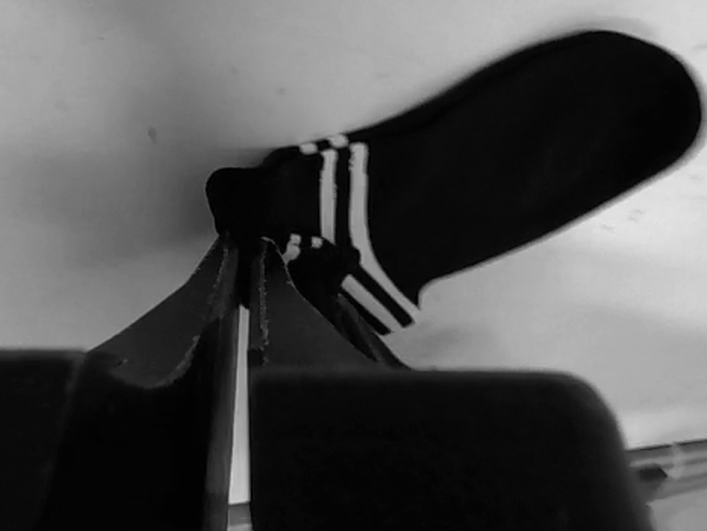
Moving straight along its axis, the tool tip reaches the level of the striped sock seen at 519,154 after 54 mm.
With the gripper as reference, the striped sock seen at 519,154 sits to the right.
